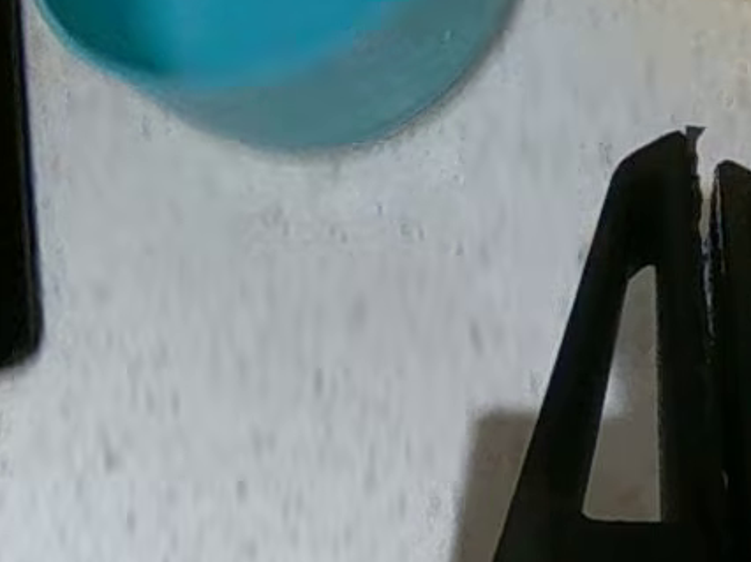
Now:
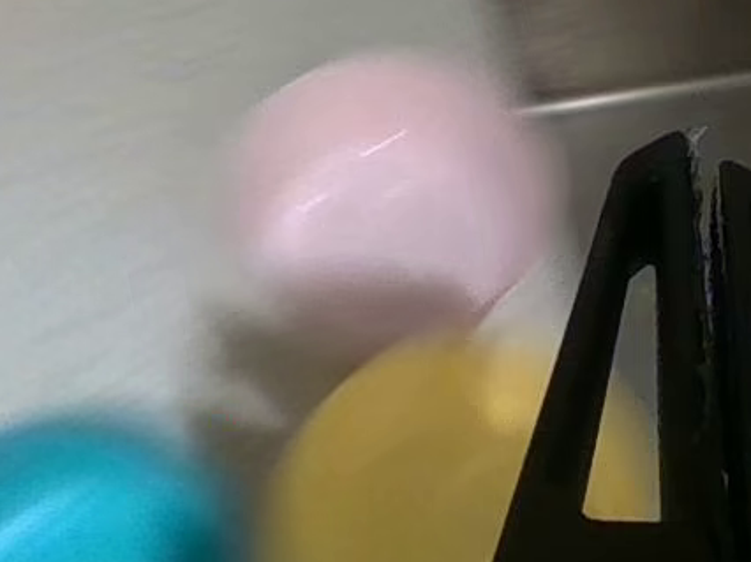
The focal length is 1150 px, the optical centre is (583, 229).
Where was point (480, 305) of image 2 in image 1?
out of view
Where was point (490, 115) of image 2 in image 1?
out of view
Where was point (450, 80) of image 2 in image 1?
out of view
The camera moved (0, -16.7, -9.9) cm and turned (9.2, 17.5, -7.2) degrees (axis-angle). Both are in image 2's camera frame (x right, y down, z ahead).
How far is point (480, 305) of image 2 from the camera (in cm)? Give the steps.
In image 1: out of view, so can't triangulate
Depth by eye ~ 44.5 cm
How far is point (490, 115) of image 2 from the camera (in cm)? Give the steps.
In image 1: out of view, so can't triangulate
Depth by eye ~ 45.9 cm
